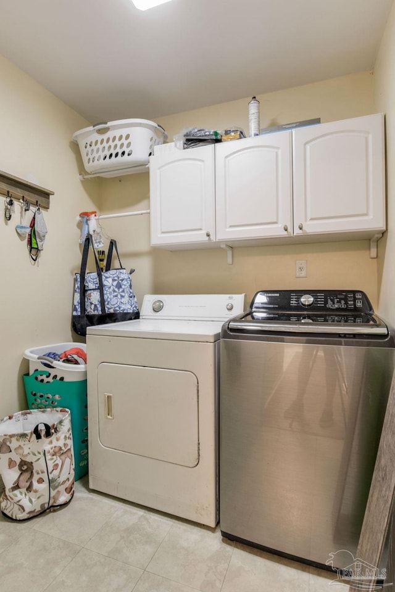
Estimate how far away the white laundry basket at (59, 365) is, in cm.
174.5
